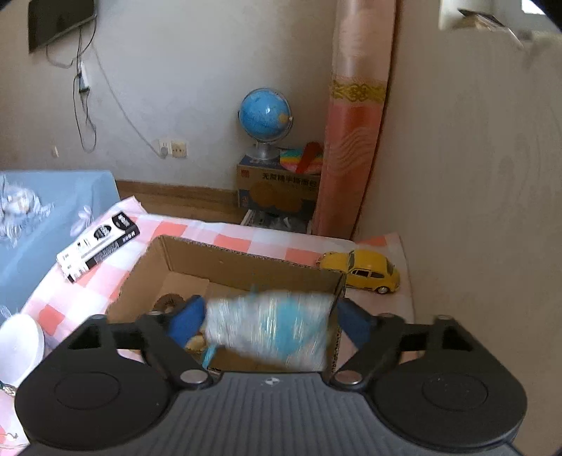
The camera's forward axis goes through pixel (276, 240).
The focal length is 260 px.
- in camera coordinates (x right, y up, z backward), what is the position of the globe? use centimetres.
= (-2.7, 44.9, -86.0)
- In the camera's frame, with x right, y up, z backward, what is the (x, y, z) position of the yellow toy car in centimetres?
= (12.5, -3.7, -31.7)
